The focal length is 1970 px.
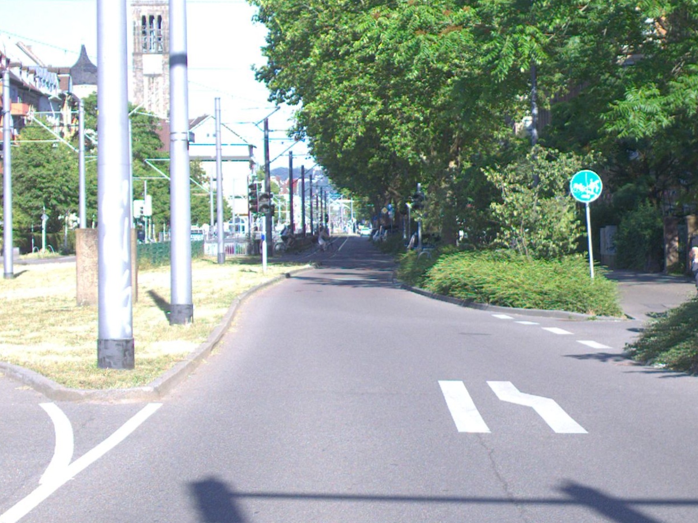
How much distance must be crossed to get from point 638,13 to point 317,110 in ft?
120

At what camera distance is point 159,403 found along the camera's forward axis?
17.3 metres

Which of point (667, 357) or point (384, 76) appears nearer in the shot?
point (667, 357)

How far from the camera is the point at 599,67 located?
138 ft

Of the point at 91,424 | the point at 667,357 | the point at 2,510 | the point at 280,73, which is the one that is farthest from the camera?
the point at 280,73

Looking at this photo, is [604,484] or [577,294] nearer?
[604,484]

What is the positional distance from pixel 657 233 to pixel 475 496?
52.8 m

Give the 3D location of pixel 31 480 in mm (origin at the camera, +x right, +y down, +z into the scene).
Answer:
(-1978, 1361, 12375)

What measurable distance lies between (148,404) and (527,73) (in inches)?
1208

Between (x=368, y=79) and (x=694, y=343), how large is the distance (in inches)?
1918

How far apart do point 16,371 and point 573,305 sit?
16854mm

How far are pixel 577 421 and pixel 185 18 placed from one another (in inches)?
606

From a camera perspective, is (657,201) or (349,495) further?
(657,201)

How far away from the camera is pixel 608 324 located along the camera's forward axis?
103 ft

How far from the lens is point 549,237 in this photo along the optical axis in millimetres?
40425

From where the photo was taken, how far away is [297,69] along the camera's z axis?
73828 mm

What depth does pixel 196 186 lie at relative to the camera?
99.0 feet

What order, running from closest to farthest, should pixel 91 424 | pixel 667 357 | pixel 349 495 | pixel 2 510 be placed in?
pixel 2 510
pixel 349 495
pixel 91 424
pixel 667 357

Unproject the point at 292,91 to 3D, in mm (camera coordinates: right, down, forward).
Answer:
(-2226, -6654, 77860)

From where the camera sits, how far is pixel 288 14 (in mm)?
77152

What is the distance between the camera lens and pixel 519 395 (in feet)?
60.9

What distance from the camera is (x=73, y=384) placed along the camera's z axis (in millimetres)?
18196

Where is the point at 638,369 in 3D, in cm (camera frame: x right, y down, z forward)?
(335, 124, 2272)
